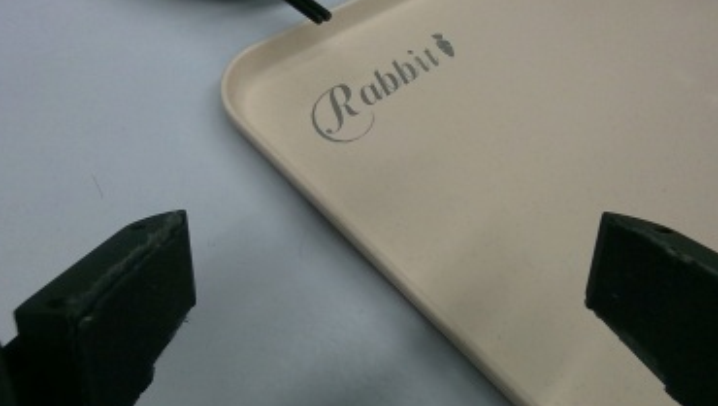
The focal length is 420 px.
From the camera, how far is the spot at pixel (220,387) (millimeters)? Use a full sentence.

The spot at pixel (220,387) is at a depth of 135 mm.

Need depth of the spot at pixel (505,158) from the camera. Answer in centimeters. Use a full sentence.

The spot at pixel (505,158) sits 19.7 cm from the camera.

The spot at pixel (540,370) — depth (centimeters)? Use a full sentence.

The spot at pixel (540,370) lies at roughly 14.5 cm from the camera.

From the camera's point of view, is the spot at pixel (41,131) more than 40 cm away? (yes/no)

No

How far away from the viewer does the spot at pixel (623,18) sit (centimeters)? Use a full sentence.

From where the picture was taken, the spot at pixel (623,18) is about 27.3 cm away.

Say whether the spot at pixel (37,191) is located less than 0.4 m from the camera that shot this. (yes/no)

Yes

